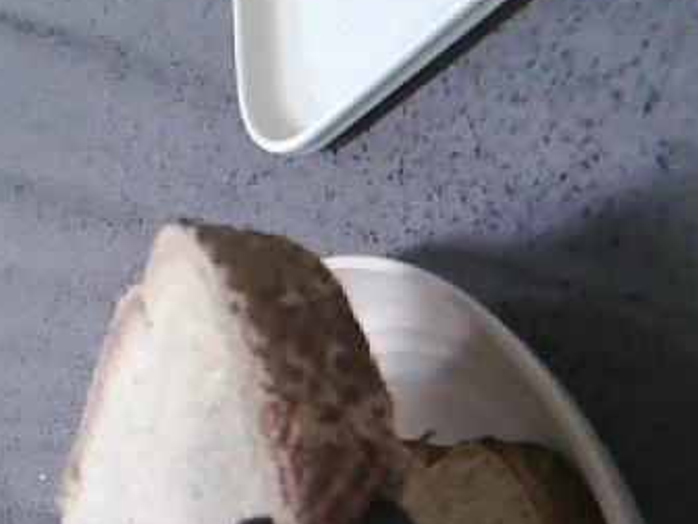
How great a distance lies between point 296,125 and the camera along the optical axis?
0.302 m

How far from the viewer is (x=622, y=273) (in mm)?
204

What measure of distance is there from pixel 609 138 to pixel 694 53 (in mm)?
23

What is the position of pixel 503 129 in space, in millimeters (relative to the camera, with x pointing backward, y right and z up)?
(-240, 36, 30)

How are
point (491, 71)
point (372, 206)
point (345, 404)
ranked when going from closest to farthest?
1. point (345, 404)
2. point (491, 71)
3. point (372, 206)

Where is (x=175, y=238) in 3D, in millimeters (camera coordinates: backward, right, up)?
(-148, -25, 3)

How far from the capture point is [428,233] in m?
0.254

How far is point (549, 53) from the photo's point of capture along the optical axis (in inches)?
9.21

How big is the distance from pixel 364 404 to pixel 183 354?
37mm

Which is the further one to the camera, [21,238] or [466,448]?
[21,238]

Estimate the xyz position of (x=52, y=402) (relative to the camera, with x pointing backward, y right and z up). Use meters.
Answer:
(-0.438, -0.128, -0.061)

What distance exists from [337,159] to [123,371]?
5.29 inches

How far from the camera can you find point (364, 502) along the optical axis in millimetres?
112

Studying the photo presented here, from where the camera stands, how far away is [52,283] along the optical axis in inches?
18.31

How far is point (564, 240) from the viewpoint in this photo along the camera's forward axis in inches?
8.57

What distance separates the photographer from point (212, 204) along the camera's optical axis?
13.84 inches

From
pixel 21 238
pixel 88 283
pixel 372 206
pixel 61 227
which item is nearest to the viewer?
pixel 372 206

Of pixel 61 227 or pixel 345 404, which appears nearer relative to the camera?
pixel 345 404

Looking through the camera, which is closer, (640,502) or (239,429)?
(239,429)

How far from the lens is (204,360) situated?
13.9 centimetres

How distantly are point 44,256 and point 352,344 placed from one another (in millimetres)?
385

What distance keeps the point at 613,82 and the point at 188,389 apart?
0.119 meters

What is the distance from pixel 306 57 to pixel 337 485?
0.221 metres
